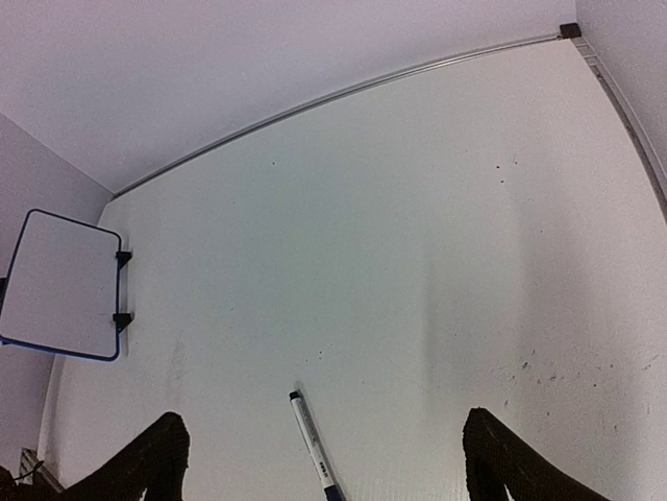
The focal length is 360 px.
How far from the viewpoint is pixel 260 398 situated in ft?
1.17

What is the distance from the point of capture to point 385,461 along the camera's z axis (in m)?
0.27

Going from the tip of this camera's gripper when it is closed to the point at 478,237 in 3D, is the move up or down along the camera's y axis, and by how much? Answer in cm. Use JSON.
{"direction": "up", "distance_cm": 6.4}

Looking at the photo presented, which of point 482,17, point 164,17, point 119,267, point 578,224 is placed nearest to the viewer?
point 578,224

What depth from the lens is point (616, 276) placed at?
0.763ft

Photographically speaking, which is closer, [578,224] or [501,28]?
[578,224]

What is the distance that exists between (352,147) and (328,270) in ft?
0.57

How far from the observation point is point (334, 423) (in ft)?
1.01

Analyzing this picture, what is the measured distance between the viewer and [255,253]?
45.9cm

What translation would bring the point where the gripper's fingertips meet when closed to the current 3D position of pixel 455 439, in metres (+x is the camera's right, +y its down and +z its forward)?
(0.102, 0.099, 0.155)

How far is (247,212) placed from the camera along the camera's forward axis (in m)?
0.51

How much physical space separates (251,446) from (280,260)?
0.22 meters

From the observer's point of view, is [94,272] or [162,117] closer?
[94,272]

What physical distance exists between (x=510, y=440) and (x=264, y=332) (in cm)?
34.5

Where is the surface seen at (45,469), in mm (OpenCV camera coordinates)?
(-616, 478, 520)

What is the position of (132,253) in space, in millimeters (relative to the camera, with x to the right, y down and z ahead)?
(-386, 3, 651)

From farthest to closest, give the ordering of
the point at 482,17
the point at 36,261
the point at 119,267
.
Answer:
the point at 119,267, the point at 36,261, the point at 482,17

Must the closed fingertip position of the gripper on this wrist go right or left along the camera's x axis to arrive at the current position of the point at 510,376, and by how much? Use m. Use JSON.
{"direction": "right", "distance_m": 0.145}

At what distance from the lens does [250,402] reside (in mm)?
361

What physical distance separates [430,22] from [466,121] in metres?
0.18

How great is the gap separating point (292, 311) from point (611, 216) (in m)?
0.34

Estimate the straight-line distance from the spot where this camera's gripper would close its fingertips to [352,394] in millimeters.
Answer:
233

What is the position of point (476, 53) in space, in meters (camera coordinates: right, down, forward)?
(0.217, -0.283, 0.432)

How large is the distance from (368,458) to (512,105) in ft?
1.32

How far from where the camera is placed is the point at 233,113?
0.63m

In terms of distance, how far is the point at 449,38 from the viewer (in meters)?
0.45

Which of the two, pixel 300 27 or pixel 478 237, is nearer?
pixel 478 237
